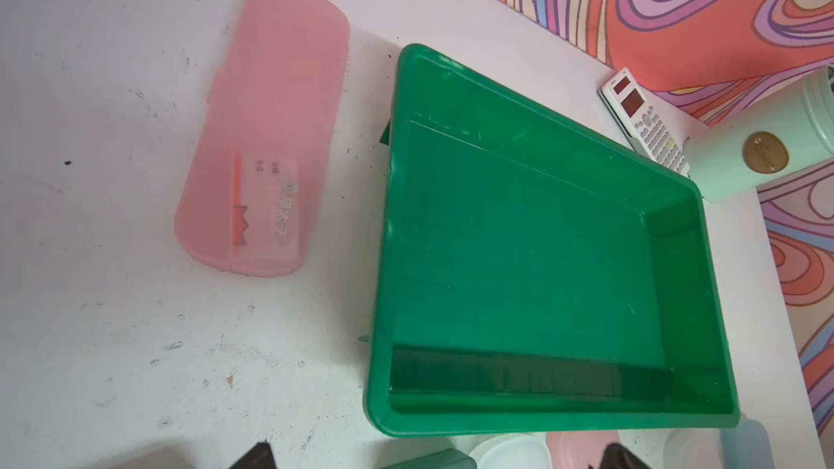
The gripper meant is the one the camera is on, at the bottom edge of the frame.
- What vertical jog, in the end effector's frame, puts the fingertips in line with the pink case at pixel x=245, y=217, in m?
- 0.023 m up
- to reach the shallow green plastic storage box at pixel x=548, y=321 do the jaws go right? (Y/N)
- Y
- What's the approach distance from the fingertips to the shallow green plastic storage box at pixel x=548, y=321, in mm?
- ~201 mm
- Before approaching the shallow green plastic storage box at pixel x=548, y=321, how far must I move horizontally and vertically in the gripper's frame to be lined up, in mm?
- 107 mm right / 92 mm down
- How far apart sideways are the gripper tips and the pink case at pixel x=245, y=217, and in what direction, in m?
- 0.117 m left
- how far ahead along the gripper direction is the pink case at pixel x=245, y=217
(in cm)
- ~13.7 cm
